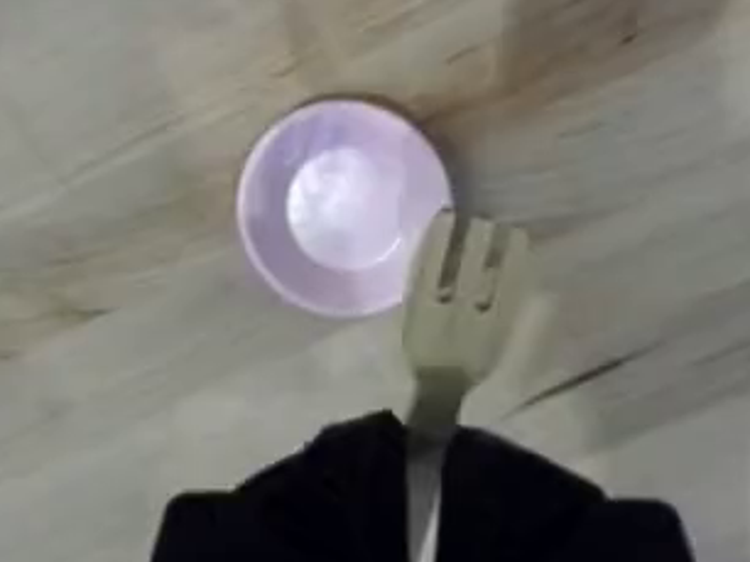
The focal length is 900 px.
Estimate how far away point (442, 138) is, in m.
0.330
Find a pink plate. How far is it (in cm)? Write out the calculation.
Location: (344, 187)
Endpoints: (290, 301), (383, 109)
Span in the image = √((383 − 290)² + (301 − 109)²) = 213 px
Real span ≈ 7.9 cm
Depth = focal length × real span / span in the image = 900 × 7.9 / 213 = 33.4 cm
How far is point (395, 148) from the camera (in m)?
0.323
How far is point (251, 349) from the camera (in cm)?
36.1
